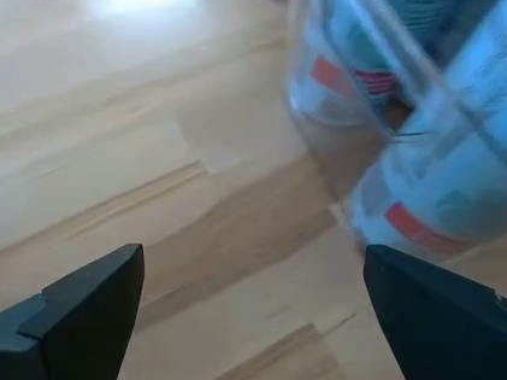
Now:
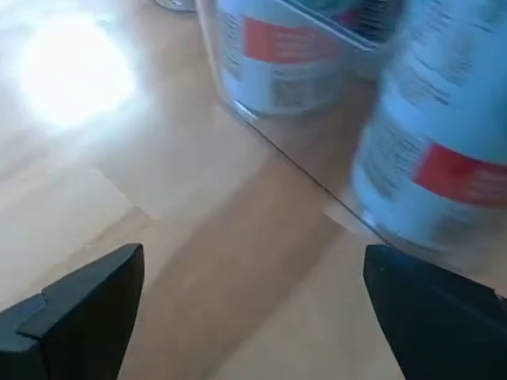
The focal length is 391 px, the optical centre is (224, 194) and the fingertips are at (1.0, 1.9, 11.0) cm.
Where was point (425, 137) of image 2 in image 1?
[396, 195]
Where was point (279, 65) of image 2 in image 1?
[332, 91]
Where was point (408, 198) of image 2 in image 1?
[379, 223]
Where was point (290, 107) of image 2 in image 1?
[331, 120]
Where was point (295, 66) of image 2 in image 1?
[343, 97]
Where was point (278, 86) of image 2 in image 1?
[327, 103]
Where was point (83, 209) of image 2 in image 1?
[158, 149]
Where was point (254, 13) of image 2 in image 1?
[326, 55]
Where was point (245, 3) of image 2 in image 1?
[324, 46]
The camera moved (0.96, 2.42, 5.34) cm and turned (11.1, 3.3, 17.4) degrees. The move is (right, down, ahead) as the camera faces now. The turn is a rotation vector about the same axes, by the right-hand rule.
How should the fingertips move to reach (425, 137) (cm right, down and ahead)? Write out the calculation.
Same point in image 1: (396, 195)
Lens distortion: small
With the camera's turn undone = (396, 195) rotated by (-11.1, -3.3, -17.4) degrees = (375, 222)
Parallax in y = 222 - 137 = 85 px
Pixels from centre = 222 - 194 = 28 px
Depth = (focal length × move down - pixels from centre × move ahead) / parallax = (391 × 2.42 - 28 × 5.34) / 85 = (946.22 - 149.52) / 85 = 796.7 / 85 = 9.4 cm
Right of the camera = (x - centre x) × depth / focal length = (425 - 224) × 9.4 / 391 = 4.8 cm
Down from the camera = (y - centre y) × depth / focal length = (137 - 194) × 9.4 / 391 = -1.4 cm
Offset = (right, down, depth) - fingertips = (4.8, -1.4, 9.4) - (1.0, 1.9, 11.0) = (3.8, -3.3, -1.6) cm
Between the fingers? no
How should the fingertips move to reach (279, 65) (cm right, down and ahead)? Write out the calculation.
Same point in image 1: (332, 91)
Lens distortion: small
With the camera's turn undone = (332, 91) rotated by (-11.1, -3.3, -17.4) degrees = (282, 146)
Parallax in y = 146 - 65 = 81 px
Pixels from centre = 146 - 194 = -48 px
Depth = (focal length × move down - pixels from centre × move ahead) / parallax = (391 × 2.42 - (-48) × 5.34) / 81 = (946.22 - (-256.32)) / 81 = 1202.54 / 81 = 14.8 cm
Right of the camera = (x - centre x) × depth / focal length = (279 - 224) × 14.8 / 391 = 2.1 cm
Down from the camera = (y - centre y) × depth / focal length = (65 - 194) × 14.8 / 391 = -4.9 cm
Offset = (right, down, depth) - fingertips = (2.1, -4.9, 14.8) - (1.0, 1.9, 11.0) = (1.1, -6.8, 3.8) cm
Between the fingers? no
